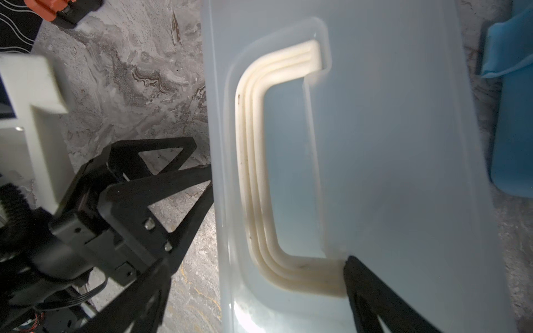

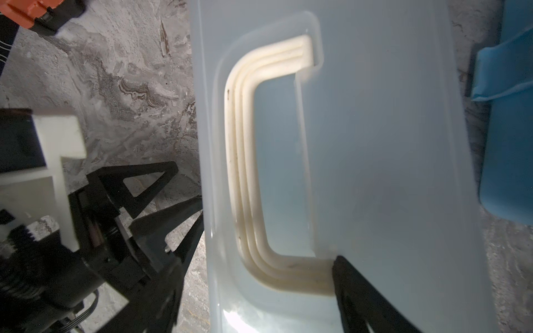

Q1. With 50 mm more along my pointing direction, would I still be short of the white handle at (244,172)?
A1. No

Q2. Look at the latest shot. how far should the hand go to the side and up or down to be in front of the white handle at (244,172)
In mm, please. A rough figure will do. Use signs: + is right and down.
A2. [-9, -38]

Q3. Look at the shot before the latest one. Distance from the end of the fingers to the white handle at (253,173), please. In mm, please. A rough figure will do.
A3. 47

